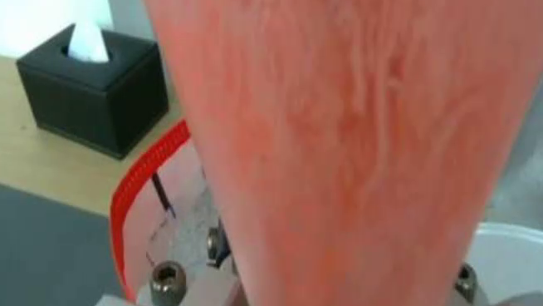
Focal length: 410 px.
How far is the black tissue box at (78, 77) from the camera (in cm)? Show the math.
Physical size ≈ 23.0 cm
Endpoints: (24, 56), (165, 112)
Size in pixels = √((165 − 24)² + (112 − 56)²) = 152 px
Distance from the camera = focal length × physical size / size in pixels = 410 × 23.0 / 152 = 62.0 cm
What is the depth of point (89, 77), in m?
0.583
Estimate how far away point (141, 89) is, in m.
0.617
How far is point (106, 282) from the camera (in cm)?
45.6
